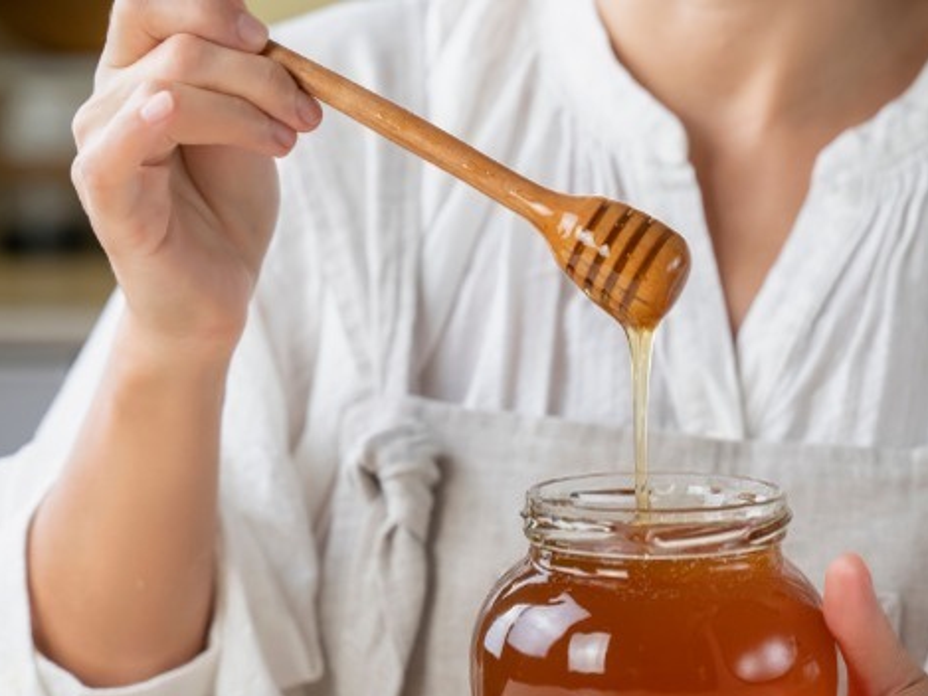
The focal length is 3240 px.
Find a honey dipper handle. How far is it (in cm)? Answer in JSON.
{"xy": [420, 137], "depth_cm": 91.5}
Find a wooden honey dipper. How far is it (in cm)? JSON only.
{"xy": [564, 220], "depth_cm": 90.3}
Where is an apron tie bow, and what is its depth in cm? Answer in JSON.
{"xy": [376, 592], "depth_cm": 111.1}
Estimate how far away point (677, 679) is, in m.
0.848
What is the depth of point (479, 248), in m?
1.159
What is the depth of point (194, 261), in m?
0.991
